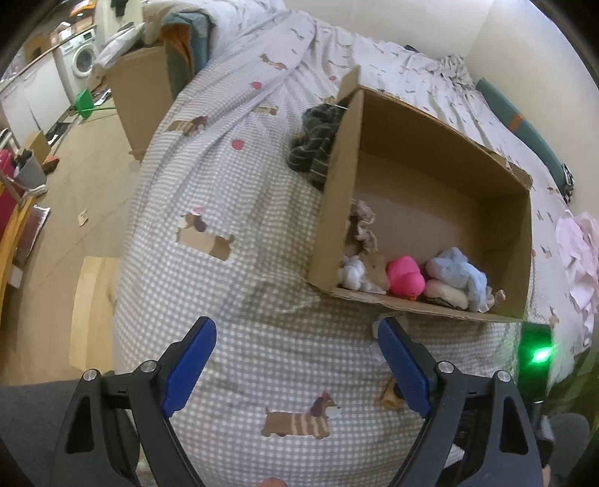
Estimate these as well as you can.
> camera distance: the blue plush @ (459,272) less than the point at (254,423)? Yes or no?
no
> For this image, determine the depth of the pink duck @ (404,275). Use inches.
I'd say 9.4 inches.
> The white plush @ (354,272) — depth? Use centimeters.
Somewhere near 22.0 centimeters.
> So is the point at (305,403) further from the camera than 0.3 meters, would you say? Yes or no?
no
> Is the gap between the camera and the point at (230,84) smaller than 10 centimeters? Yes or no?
no
